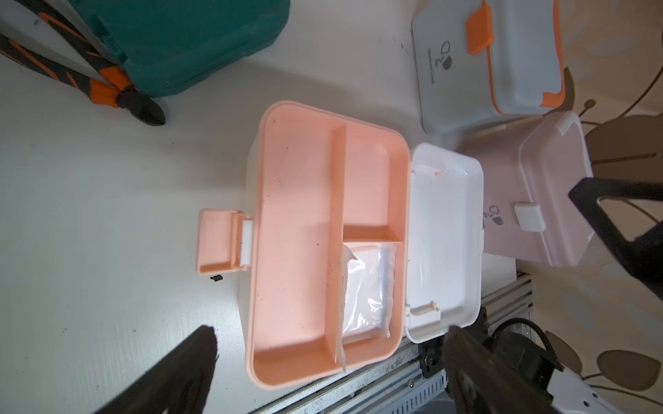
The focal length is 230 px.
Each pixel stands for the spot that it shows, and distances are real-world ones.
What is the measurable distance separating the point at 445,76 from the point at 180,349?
45.2 centimetres

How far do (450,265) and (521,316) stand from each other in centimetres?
43.8

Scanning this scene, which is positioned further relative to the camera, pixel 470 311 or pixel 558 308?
pixel 558 308

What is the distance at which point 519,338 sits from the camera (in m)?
0.374

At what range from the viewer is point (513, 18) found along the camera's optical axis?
0.294 metres

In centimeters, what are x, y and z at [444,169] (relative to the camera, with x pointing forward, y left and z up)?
(31.5, -15.5, 4.6)

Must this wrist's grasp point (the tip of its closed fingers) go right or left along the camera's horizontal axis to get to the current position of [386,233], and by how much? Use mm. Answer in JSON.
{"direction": "right", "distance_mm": 63}

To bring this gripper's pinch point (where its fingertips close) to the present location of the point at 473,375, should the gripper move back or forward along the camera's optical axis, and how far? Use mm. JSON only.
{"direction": "back", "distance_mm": 20}

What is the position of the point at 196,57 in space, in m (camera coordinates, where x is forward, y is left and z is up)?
(0.229, 0.134, 0.139)

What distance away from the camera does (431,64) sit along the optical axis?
1.292 feet

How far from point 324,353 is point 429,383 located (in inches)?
13.24

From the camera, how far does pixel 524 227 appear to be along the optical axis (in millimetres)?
381

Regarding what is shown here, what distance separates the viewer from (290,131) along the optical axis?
0.210 m

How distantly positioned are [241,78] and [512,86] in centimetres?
35.2

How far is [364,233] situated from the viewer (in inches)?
9.74

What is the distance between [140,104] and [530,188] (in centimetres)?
52.1

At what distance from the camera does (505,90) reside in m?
0.306

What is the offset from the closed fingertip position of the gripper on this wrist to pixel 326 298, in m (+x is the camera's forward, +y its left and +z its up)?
(0.135, 0.005, -0.036)

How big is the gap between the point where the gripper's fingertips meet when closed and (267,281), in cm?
12.4

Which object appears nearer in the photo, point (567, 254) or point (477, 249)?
point (477, 249)

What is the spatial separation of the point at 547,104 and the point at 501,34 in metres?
0.120

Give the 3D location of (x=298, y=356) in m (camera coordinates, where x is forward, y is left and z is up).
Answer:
(0.210, 0.029, -0.128)

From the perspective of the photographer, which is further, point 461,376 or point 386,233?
point 386,233

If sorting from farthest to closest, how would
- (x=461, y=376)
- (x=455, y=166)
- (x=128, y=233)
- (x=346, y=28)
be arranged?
1. (x=346, y=28)
2. (x=455, y=166)
3. (x=128, y=233)
4. (x=461, y=376)

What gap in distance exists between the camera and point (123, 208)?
241mm

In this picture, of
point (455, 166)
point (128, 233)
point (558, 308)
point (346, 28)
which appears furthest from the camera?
point (558, 308)

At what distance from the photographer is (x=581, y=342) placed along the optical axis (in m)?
0.536
